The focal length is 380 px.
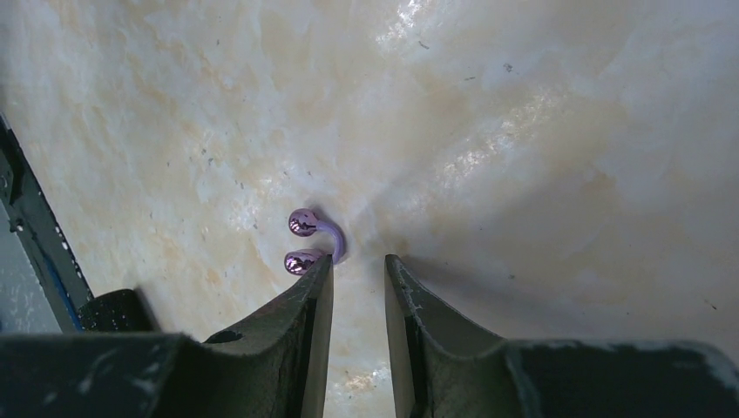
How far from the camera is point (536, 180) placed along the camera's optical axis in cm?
11.5

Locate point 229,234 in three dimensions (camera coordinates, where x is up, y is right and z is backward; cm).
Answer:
(-1.3, -7.9, -21.2)

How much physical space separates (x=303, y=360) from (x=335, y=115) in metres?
0.10

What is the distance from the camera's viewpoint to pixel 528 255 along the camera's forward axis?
12.1 cm

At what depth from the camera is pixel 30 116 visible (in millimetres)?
354

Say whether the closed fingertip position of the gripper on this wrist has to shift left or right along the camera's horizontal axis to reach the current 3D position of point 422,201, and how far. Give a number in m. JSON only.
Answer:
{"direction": "right", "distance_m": 0.023}

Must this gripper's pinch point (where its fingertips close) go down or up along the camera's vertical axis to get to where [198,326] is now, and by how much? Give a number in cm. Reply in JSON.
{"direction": "down", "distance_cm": 5.8}

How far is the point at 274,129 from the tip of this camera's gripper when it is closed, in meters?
0.07

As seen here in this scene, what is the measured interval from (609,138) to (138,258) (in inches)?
12.29

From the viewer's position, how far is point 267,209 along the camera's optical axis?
189 millimetres

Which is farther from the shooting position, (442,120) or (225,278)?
(225,278)

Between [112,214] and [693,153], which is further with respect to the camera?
[112,214]

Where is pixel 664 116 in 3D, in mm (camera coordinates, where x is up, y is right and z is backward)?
(24, 74, -94)

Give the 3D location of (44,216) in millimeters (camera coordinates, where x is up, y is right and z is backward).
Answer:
(-5, -346, -395)

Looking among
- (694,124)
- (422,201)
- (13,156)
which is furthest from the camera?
(13,156)

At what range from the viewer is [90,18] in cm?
25.0

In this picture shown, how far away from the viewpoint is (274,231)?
0.620ft

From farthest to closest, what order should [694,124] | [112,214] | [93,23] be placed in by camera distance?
[112,214] → [93,23] → [694,124]

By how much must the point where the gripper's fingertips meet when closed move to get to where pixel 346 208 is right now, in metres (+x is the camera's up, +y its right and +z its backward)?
(0.022, -0.006, -0.011)

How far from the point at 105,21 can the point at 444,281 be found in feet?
0.87

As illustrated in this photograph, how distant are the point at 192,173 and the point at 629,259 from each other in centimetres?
21.4

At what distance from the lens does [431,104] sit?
128 millimetres

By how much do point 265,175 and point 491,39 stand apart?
0.12m

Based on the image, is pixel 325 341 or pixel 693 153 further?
pixel 325 341

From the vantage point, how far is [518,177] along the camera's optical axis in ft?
0.39

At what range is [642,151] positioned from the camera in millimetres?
98
